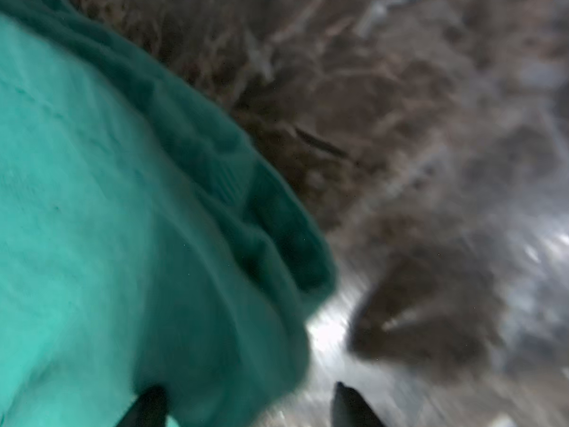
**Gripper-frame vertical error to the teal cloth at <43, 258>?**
2.4 cm up

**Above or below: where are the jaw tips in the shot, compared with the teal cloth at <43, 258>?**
below

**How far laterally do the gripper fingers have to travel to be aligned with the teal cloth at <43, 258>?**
7.4 cm left

